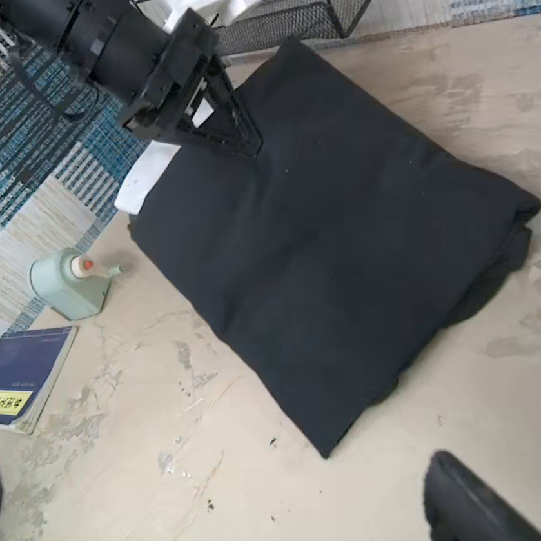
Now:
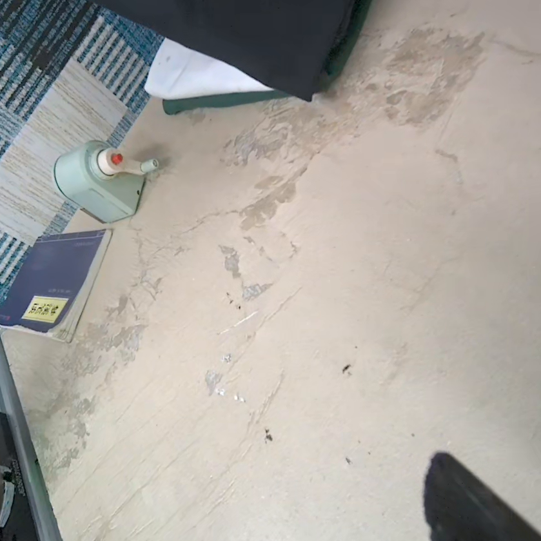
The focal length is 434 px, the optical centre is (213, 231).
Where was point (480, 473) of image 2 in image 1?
[365, 517]
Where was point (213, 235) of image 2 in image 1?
[168, 332]
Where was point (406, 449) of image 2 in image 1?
[315, 504]
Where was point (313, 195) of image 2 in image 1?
hidden
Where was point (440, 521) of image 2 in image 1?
on the gripper
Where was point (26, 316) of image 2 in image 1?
out of view
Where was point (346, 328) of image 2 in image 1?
[273, 409]
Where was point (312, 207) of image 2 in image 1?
hidden
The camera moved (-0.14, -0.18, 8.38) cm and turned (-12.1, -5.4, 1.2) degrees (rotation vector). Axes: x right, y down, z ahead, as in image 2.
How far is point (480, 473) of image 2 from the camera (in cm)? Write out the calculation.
In image 1: (365, 517)
Lens distortion: small, but non-square pixels can throw off triangulation
Depth by eye: about 20.3 cm
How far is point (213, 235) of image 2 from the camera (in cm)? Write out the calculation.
In image 1: (168, 332)
Lens distortion: small, but non-square pixels can throw off triangulation
Depth by eye: about 40.5 cm
